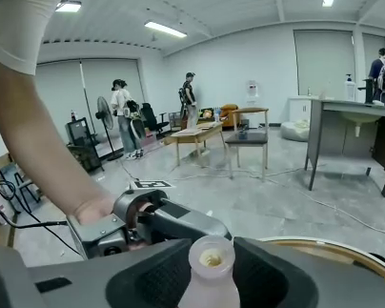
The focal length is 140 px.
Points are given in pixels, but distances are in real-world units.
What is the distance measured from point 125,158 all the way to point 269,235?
10.116 feet

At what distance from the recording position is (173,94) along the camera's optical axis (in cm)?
517.7

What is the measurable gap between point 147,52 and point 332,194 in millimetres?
5730

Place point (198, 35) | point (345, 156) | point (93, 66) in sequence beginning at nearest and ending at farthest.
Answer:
point (345, 156) < point (93, 66) < point (198, 35)

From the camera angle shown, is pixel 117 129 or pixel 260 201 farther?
pixel 117 129

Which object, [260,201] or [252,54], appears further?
[252,54]

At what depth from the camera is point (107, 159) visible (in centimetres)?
344.3

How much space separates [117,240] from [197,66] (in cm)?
512.2

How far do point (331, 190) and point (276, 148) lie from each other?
50.80 inches

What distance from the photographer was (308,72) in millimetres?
2762

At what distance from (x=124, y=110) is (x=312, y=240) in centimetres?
294.2

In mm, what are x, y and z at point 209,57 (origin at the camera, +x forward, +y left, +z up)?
(4043, -438, 2967)

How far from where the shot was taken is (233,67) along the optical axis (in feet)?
12.340

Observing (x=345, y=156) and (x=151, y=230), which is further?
(x=345, y=156)

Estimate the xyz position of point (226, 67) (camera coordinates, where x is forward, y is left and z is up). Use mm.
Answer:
(3879, -925, 2536)

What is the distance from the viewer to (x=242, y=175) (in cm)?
152.7

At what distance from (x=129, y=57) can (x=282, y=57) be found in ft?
14.035

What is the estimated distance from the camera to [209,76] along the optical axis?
423.8 centimetres

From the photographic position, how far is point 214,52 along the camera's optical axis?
3.898 m

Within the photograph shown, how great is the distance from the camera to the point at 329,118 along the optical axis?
3.407 ft

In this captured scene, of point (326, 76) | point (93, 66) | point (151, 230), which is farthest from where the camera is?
point (93, 66)

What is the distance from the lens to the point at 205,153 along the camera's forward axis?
7.926 feet

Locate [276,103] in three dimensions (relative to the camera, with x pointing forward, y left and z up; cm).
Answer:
(343.5, -223.2, 142.1)
